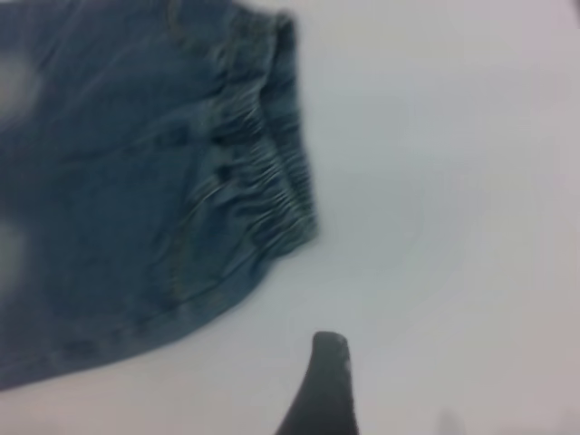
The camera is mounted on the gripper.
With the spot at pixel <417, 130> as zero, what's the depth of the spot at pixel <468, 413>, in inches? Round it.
Something like -3 inches.
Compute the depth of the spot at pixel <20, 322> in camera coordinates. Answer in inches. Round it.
18 inches from the camera.
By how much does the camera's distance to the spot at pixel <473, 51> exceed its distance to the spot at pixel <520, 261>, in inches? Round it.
Roughly 3 inches.
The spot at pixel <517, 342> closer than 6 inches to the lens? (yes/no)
No
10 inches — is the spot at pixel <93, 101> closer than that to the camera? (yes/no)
No
